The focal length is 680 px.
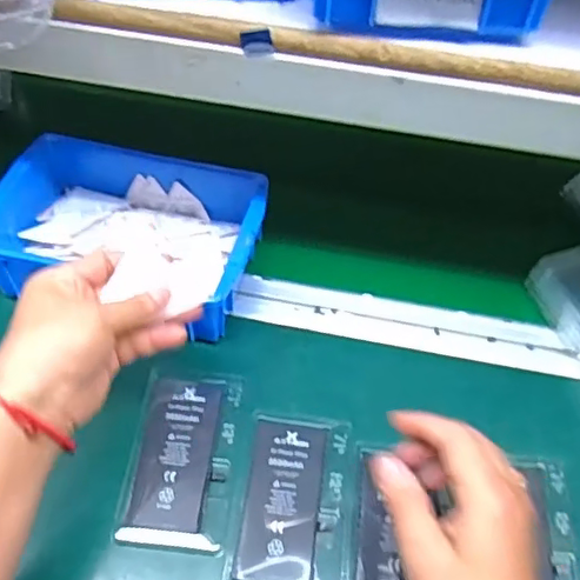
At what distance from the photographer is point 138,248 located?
0.540 m

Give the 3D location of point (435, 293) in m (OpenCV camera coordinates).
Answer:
(0.129, 0.003, 0.598)

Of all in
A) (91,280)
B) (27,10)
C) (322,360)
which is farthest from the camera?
(322,360)

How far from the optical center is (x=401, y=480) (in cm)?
36.3

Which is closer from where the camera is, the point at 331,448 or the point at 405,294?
the point at 331,448

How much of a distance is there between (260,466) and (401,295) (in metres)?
0.218

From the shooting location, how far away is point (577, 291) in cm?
57.6

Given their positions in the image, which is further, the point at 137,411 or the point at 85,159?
the point at 85,159

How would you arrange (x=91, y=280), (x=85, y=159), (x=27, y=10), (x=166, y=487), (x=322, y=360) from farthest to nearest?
(x=85, y=159)
(x=322, y=360)
(x=166, y=487)
(x=91, y=280)
(x=27, y=10)

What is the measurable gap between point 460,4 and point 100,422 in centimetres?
35.0

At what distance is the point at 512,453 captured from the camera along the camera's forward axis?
47.7cm

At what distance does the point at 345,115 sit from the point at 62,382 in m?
0.237

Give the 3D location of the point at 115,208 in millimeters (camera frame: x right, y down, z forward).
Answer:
(-148, -68, 581)

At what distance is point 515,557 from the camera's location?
33.3 cm

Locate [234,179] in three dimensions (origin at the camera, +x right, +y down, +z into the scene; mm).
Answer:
(-45, -90, 563)

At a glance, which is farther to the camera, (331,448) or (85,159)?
(85,159)

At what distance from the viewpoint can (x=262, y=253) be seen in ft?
1.973

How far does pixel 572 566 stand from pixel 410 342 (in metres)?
0.199

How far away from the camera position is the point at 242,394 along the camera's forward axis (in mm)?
496

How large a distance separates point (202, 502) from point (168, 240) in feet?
0.693

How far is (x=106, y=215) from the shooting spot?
0.572m

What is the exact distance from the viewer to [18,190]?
537 millimetres
